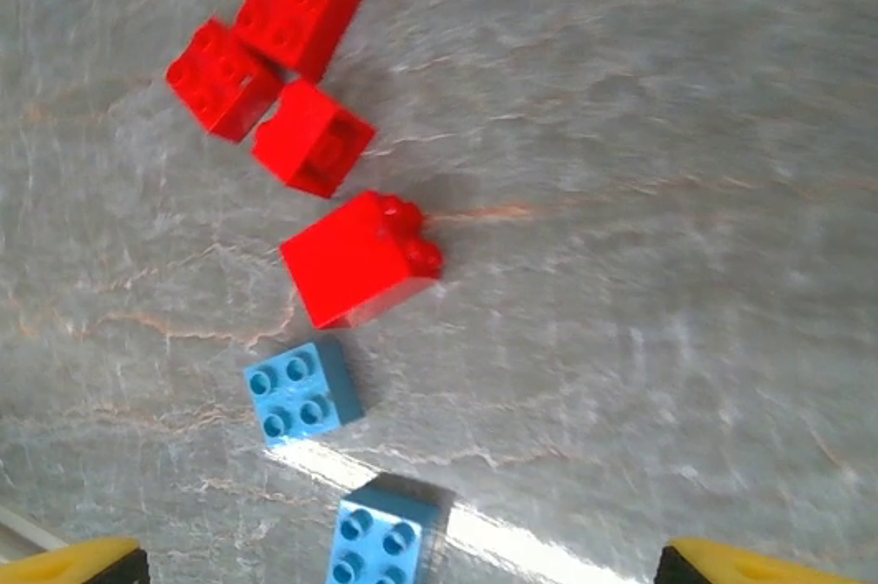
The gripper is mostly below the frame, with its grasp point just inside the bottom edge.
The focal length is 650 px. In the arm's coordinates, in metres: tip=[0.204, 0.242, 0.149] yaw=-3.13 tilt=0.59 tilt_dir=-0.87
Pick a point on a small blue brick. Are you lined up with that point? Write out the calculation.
Small blue brick: pixel (301, 388)
Going straight down, the gripper lands at: (555, 426)
Gap right in the image ≈ -0.085 m
Gap up in the image ≈ 0.011 m
Image right, in the arm's axes = (cos(yaw), sin(yaw)) = (cos(-3.13), sin(-3.13)) = (-1.000, -0.012)
Image up, in the arm's axes = (-sin(yaw), cos(yaw)) = (0.012, -1.000)
Move = gap right * image right + gap up * image up = -0.085 * (-1.000, -0.012) + 0.011 * (0.012, -1.000) = (0.085, -0.010) m
Goal = tip + move = (0.204, 0.242) + (0.085, -0.010) = (0.289, 0.232) m
Length of the move = sqrt(0.085^2 + (-0.010)^2) = 0.086 m
Lined up (within 0.02 m)? 0.086 >= 0.02, so no
